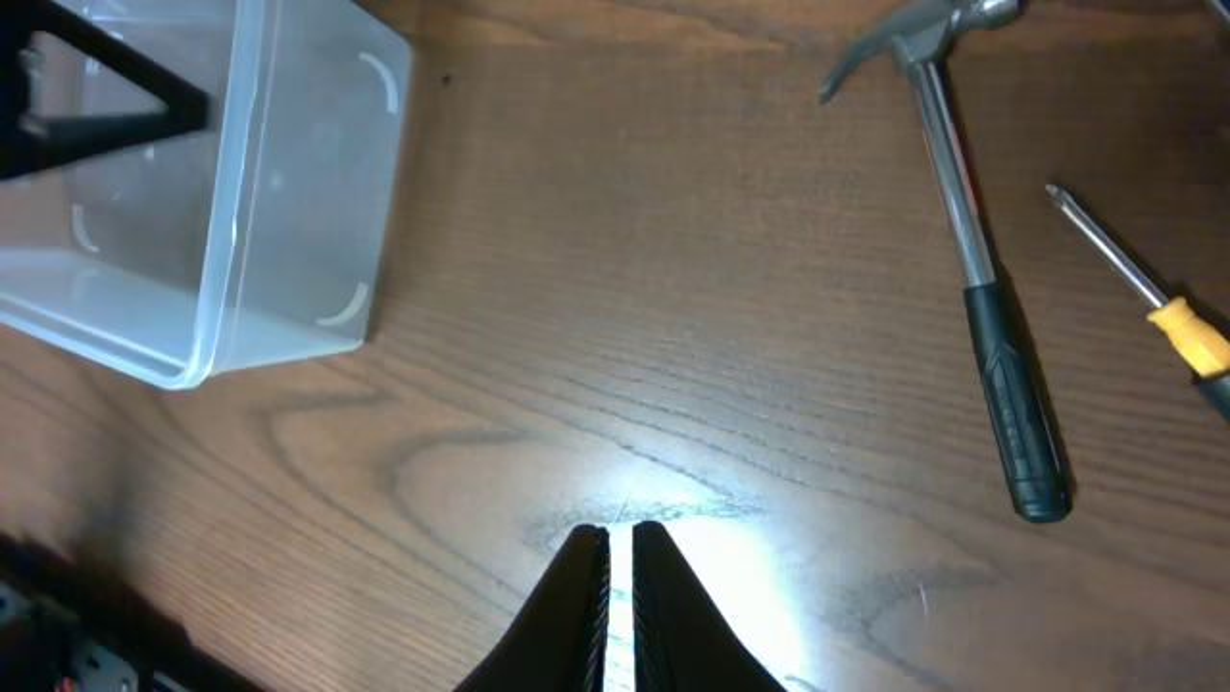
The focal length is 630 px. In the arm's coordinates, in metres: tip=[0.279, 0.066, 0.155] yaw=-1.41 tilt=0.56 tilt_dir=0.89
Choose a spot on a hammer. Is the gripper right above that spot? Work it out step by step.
Hammer: pixel (919, 29)
Where the gripper would land: (772, 425)
Gap right in the picture ≈ 0.051 m
Gap up in the picture ≈ 0.143 m
Picture right, in the arm's axes = (cos(yaw), sin(yaw)) = (cos(-1.41), sin(-1.41)) = (0.160, -0.987)
Picture up, in the arm's axes = (-sin(yaw), cos(yaw)) = (0.987, 0.160)
Move = gap right * picture right + gap up * picture up = 0.051 * (0.160, -0.987) + 0.143 * (0.987, 0.160) = (0.149, -0.027) m
Target = tip + move = (0.279, 0.066) + (0.149, -0.027) = (0.428, 0.039) m
Distance to move = sqrt(0.149^2 + (-0.027)^2) = 0.151 m
Lined up (within 0.02 m)? 0.151 >= 0.02, so no
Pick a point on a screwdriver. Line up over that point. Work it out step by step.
Screwdriver: pixel (1198, 339)
Where the gripper would land: (772, 425)
Gap right in the picture ≈ 0.127 m
Gap up in the picture ≈ 0.036 m
Picture right, in the arm's axes = (cos(yaw), sin(yaw)) = (cos(-1.41), sin(-1.41)) = (0.160, -0.987)
Picture up, in the arm's axes = (-sin(yaw), cos(yaw)) = (0.987, 0.160)
Move = gap right * picture right + gap up * picture up = 0.127 * (0.160, -0.987) + 0.036 * (0.987, 0.160) = (0.056, -0.120) m
Target = tip + move = (0.279, 0.066) + (0.056, -0.120) = (0.335, -0.054) m
Distance to move = sqrt(0.056^2 + (-0.120)^2) = 0.132 m
Lined up before moving (within 0.02 m)? 0.132 >= 0.02, so no
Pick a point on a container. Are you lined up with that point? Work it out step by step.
Container: pixel (189, 247)
Where the gripper would land: (772, 425)
Gap right in the picture ≈ -0.356 m
Gap up in the picture ≈ 0.088 m
Picture right, in the arm's axes = (cos(yaw), sin(yaw)) = (cos(-1.41), sin(-1.41)) = (0.160, -0.987)
Picture up, in the arm's axes = (-sin(yaw), cos(yaw)) = (0.987, 0.160)
Move = gap right * picture right + gap up * picture up = -0.356 * (0.160, -0.987) + 0.088 * (0.987, 0.160) = (0.030, 0.365) m
Target = tip + move = (0.279, 0.066) + (0.030, 0.365) = (0.309, 0.431) m
Distance to move = sqrt(0.030^2 + 0.365^2) = 0.366 m
Lined up (within 0.02 m)? 0.366 >= 0.02, so no
